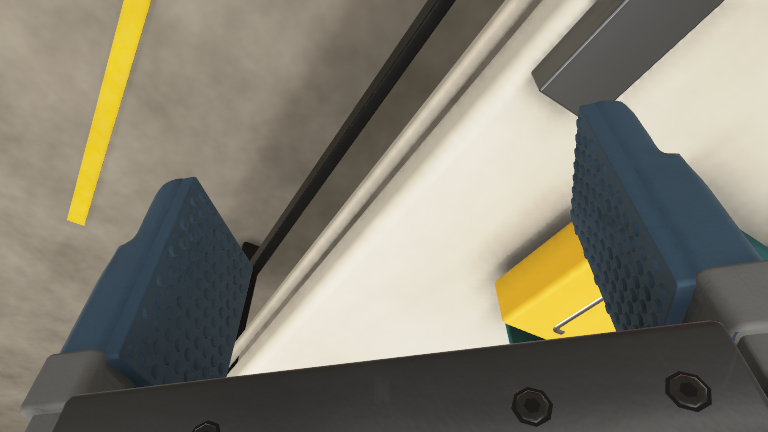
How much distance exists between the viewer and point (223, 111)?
4.127ft

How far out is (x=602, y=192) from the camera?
0.104m

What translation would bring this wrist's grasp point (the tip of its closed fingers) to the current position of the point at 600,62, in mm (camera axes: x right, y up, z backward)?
(135, 92, -176)

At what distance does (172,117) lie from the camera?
1.269m

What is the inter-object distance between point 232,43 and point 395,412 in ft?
3.950

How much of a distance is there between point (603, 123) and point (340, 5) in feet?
3.526

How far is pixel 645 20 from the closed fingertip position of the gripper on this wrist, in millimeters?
247

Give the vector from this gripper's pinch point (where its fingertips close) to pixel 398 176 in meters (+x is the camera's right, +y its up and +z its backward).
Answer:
(0.011, 0.031, -0.314)

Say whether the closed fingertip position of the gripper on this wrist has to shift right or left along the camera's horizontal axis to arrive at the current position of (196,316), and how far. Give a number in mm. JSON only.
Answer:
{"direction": "left", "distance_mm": 47}

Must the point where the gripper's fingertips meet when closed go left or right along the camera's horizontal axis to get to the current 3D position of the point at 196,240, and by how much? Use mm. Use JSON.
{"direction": "left", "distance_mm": 49}

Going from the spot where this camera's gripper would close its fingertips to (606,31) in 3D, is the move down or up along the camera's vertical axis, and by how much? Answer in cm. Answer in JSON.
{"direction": "up", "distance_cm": 10.7}

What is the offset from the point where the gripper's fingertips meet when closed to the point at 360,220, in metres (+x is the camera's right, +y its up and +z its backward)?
(-0.026, -0.009, -0.355)

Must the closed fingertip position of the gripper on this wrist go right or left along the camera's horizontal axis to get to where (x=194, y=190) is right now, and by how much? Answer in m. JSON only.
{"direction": "left", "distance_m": 0.050}

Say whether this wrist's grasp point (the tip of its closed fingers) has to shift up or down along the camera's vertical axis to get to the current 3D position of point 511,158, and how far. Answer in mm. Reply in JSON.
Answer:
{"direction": "up", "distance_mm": 42}

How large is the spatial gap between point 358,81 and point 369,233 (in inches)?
32.27

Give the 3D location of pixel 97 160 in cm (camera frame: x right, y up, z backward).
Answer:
(-80.3, 15.6, -136.0)

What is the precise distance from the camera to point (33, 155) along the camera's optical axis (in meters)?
1.351

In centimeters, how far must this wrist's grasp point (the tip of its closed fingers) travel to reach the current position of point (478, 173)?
28.5

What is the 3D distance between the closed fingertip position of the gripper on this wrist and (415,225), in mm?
316

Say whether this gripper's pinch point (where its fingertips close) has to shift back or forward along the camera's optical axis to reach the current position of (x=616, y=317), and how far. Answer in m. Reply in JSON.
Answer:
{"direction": "back", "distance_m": 0.025}
